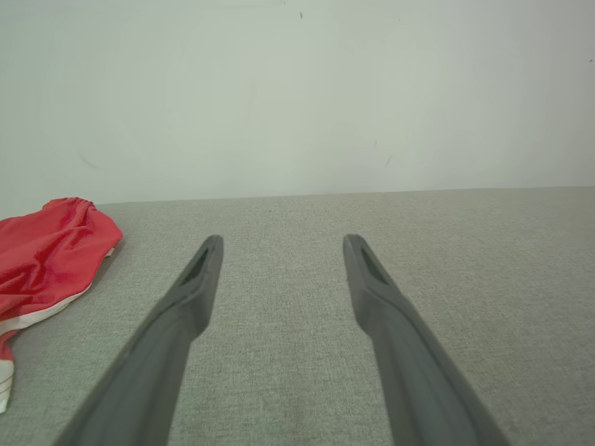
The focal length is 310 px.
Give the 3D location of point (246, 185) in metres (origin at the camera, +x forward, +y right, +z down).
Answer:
(0.562, -0.095, -0.070)

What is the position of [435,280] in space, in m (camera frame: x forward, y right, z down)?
(0.263, 0.115, 0.049)

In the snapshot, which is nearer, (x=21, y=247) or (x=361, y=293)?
(x=361, y=293)

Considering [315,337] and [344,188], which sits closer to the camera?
[315,337]

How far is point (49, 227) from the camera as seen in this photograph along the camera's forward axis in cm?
29.0

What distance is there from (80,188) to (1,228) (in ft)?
0.903

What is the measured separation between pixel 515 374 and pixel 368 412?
100mm

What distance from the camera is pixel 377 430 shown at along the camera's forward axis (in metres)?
0.164

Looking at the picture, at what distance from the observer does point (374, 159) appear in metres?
0.576

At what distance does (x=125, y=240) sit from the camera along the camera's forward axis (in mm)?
312

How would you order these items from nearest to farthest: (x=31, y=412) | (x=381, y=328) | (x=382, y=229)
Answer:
(x=381, y=328) → (x=31, y=412) → (x=382, y=229)

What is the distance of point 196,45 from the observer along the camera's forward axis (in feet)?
1.479

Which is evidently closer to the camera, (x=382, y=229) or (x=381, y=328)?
(x=381, y=328)

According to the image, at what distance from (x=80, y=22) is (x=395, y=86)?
507 millimetres

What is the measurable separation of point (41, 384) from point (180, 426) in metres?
0.096

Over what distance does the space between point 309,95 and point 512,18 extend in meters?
0.361

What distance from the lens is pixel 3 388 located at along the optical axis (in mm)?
162

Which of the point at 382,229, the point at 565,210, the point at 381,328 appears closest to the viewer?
the point at 381,328

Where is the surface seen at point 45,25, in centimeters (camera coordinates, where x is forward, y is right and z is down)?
(40.3, -37.5, -29.5)

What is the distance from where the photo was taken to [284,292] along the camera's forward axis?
245mm

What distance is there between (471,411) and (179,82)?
1.766 feet

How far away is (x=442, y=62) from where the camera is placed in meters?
0.516

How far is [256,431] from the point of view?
16.0 cm
